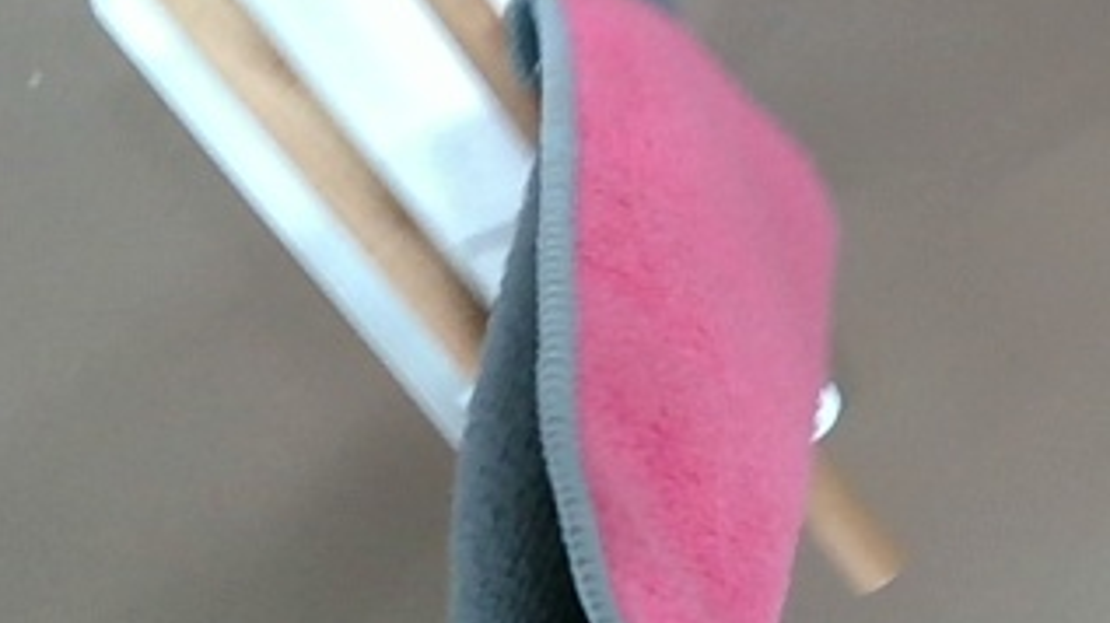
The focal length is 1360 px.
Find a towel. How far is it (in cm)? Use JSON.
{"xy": [635, 453], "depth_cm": 16.1}
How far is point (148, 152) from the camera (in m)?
0.380
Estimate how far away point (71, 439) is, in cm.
39.4
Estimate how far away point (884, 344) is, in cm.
45.6
